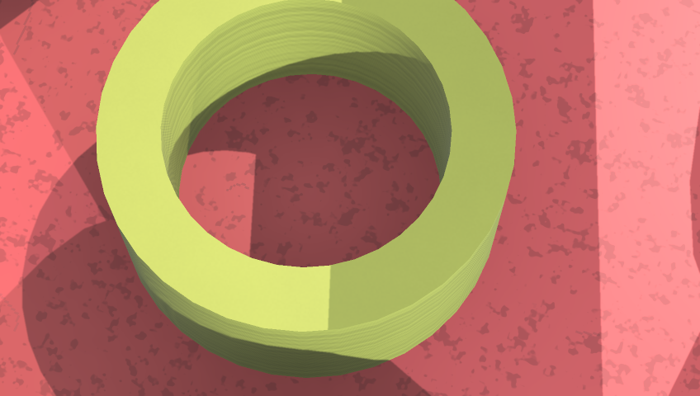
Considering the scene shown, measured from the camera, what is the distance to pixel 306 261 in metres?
0.44

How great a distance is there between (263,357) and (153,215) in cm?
5.1

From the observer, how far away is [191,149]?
454mm

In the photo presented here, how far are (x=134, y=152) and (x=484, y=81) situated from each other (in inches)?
3.69

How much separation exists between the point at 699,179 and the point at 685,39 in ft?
0.15

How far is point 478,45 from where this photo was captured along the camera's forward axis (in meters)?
0.41

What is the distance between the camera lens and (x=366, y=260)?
1.287 ft

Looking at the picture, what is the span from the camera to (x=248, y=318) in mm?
387

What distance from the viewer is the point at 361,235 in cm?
44.5

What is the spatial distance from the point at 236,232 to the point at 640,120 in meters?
0.12

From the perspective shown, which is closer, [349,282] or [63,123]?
[349,282]

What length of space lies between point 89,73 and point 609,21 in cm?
15.7

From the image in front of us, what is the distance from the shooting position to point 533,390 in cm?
43.0

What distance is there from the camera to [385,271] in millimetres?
391

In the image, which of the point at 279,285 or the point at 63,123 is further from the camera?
the point at 63,123

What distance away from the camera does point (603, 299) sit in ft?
1.44

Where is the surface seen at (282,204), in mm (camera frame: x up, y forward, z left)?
(-2, 449, 19)

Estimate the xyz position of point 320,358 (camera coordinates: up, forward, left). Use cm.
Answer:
(-4.3, 41.2, 0.8)

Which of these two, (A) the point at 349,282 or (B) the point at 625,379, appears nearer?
(A) the point at 349,282

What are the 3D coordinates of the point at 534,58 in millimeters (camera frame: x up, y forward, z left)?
(42, 465, -55)

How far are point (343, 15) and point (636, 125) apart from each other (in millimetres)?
97
